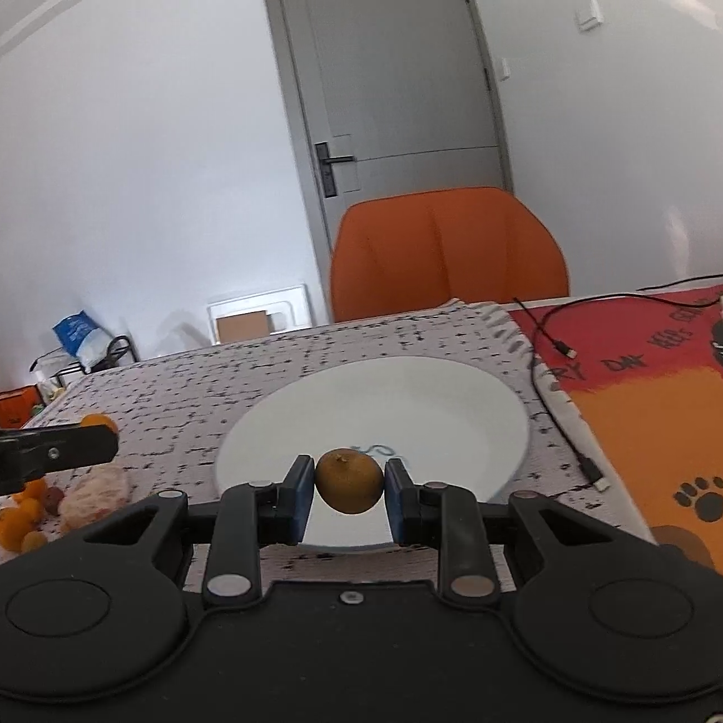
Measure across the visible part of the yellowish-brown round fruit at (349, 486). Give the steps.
Real size ≈ 1.9 cm
Edges: (349, 449), (349, 514)
Size in the image = 514 - 449 = 65 px
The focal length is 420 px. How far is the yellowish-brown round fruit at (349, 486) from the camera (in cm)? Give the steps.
Distance from the camera = focal length × real size / size in the image = 420 × 1.9 / 65 = 12.3 cm
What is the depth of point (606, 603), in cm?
4.5
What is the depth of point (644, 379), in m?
0.321
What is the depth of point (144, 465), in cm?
33.4
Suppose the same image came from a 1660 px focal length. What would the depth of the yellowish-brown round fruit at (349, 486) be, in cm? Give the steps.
Distance from the camera = focal length × real size / size in the image = 1660 × 1.9 / 65 = 48.5 cm
